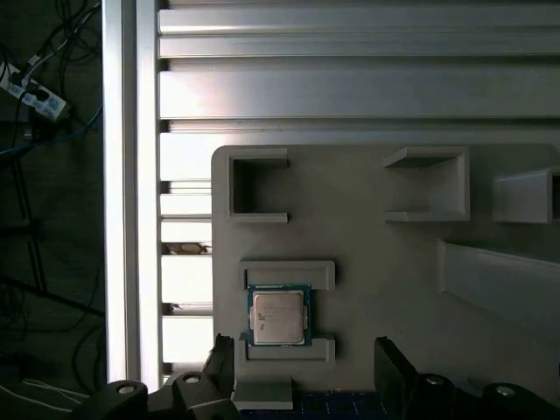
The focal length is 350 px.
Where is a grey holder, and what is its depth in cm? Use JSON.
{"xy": [432, 192], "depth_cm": 20.8}
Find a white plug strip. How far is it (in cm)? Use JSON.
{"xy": [53, 108], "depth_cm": 104.1}
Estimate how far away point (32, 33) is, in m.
1.052
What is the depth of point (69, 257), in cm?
107.4
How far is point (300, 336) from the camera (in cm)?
20.5
